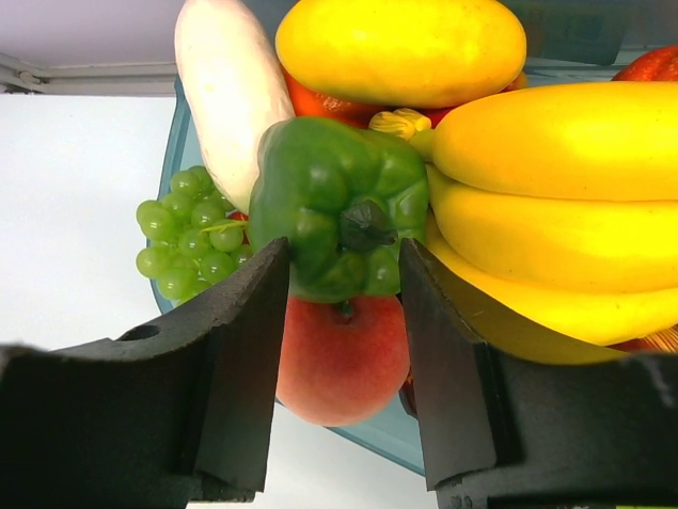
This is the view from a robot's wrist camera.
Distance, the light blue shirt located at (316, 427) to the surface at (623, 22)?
This photo doesn't show any light blue shirt.

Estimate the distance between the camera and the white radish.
22.9 cm.

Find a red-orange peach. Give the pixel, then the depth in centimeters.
(344, 362), 18.1 cm

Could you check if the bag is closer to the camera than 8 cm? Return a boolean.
I can't spot any bag.

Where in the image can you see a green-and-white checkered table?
I can't find the green-and-white checkered table in this picture.

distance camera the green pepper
15.5 cm.

